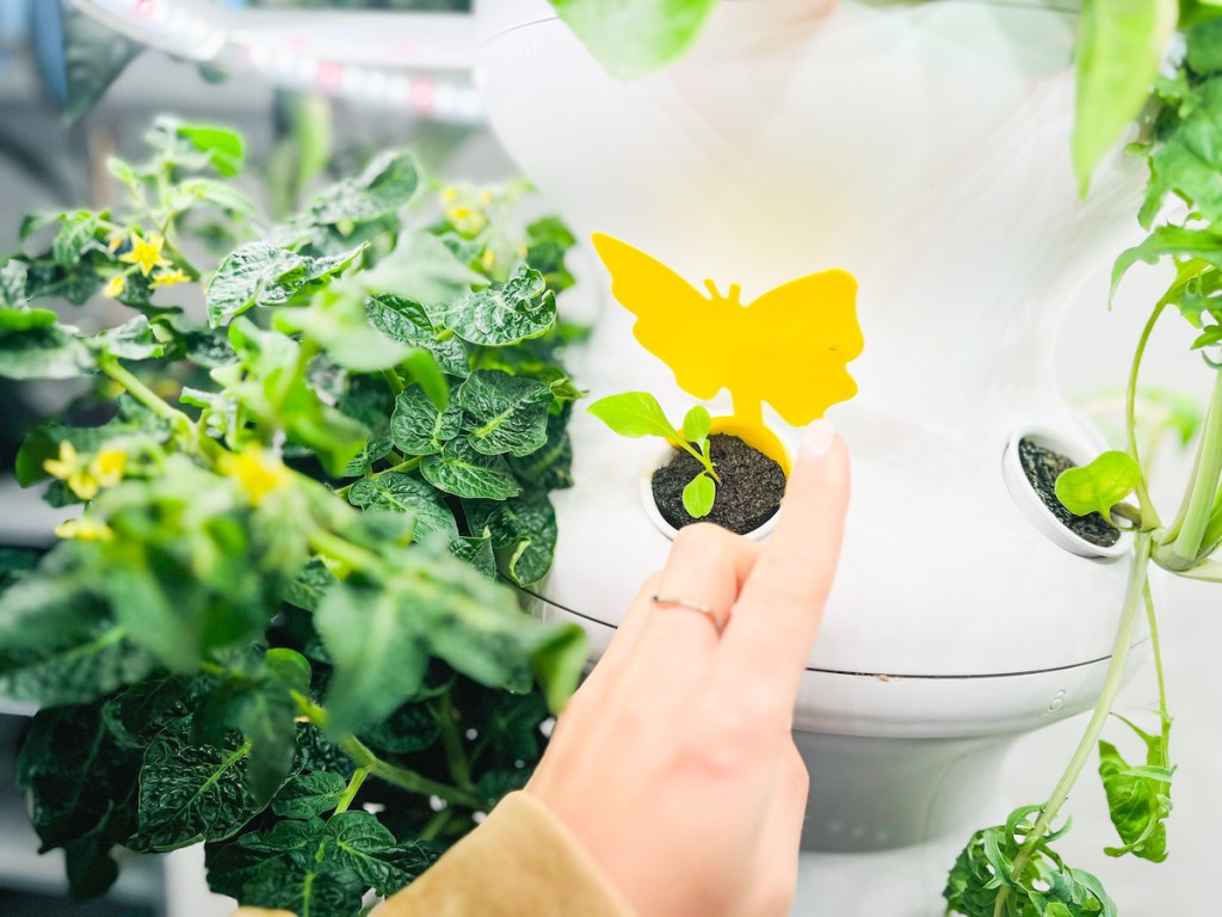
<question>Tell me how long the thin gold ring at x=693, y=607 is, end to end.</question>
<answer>I'd put the thin gold ring at x=693, y=607 at 2.1 centimeters.</answer>
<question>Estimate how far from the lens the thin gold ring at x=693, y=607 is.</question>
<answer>Around 28.4 centimeters.</answer>
